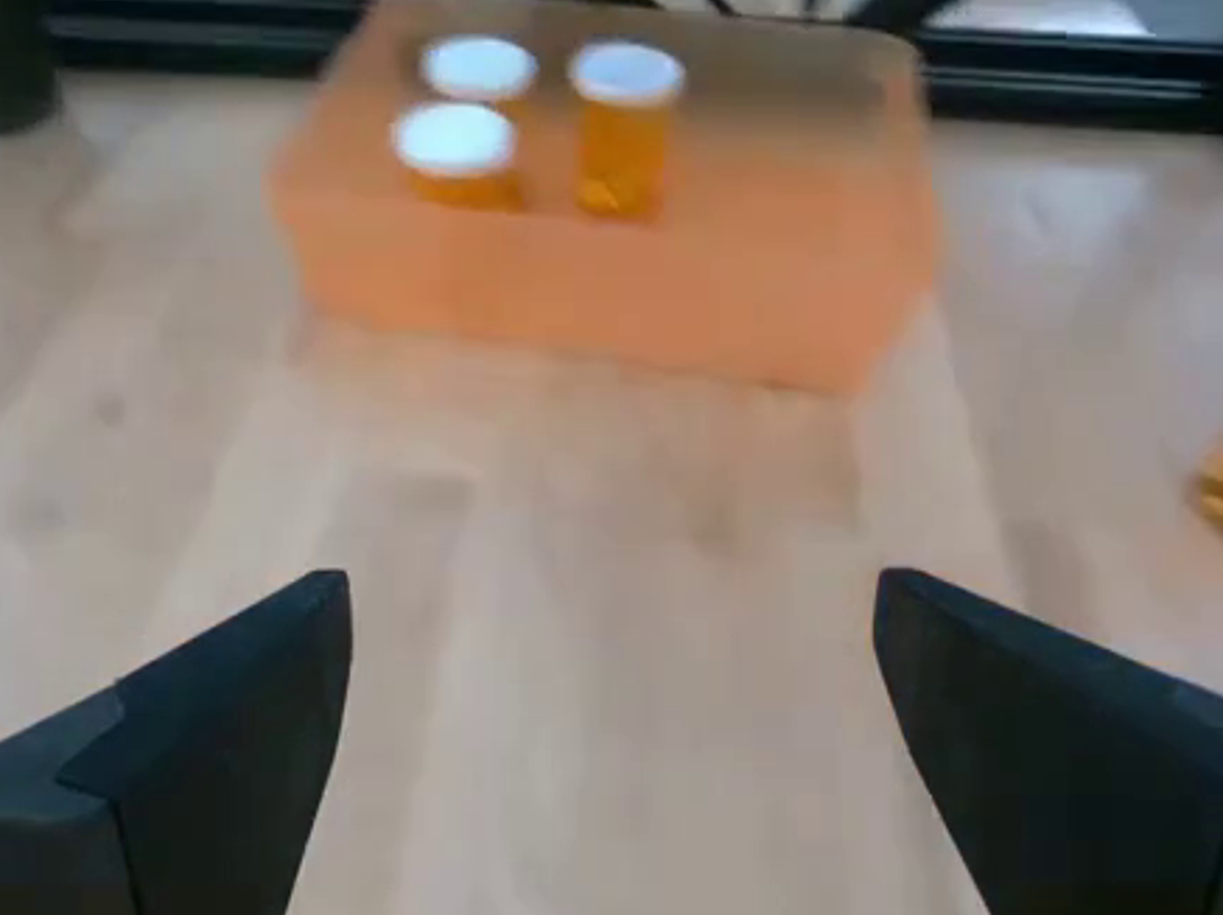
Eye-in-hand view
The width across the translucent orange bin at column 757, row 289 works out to 25.0 cm.
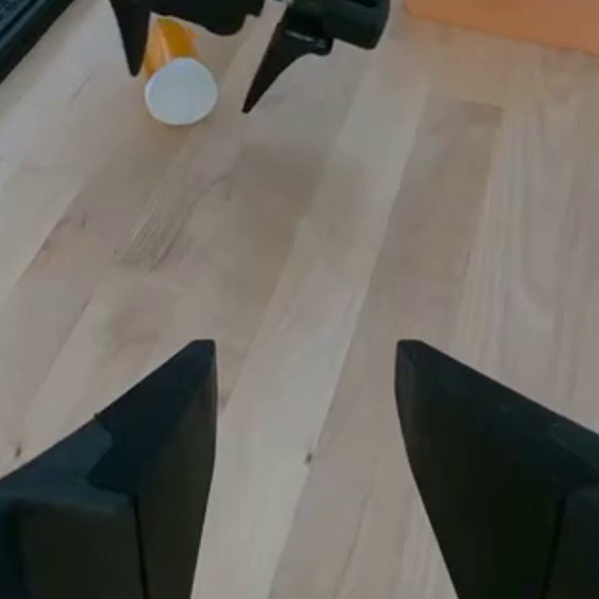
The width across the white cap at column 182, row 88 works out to 4.6 cm.
